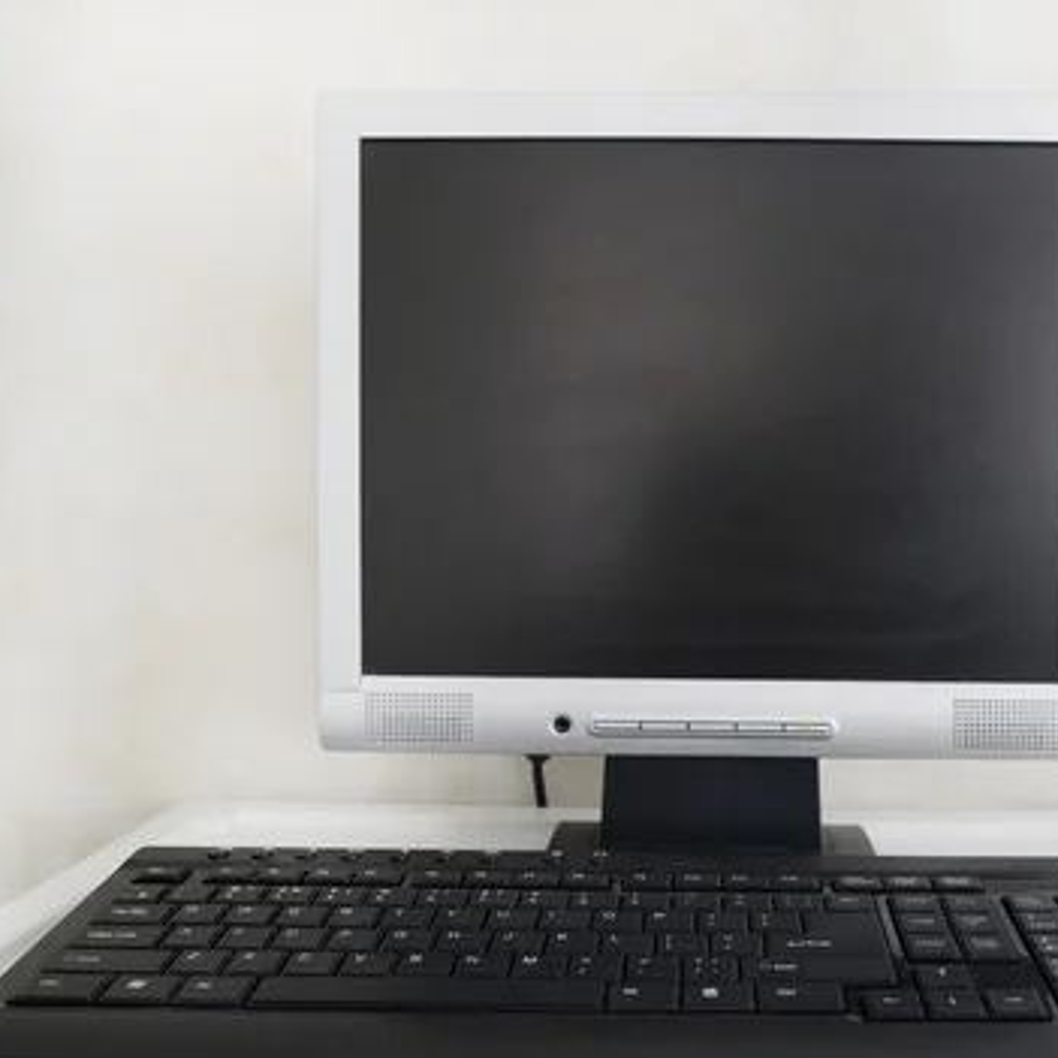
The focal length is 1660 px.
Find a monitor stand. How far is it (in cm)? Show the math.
Position in the image: (712, 809)
Edges: (559, 827), (863, 830)
Span in pixels = sqrt((863 - 559)^2 + (830 - 827)^2) = 304 px
Actual span: about 13.2 cm
Depth = focal length * actual span / span in pixels = 1660 * 13.2 / 304 = 72.1 cm
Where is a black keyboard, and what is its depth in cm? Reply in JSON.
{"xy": [655, 969], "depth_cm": 56.3}
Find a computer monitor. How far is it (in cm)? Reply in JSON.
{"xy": [715, 432], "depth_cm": 69.7}
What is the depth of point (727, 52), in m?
0.845
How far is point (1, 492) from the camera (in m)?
0.858
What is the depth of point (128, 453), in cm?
85.6
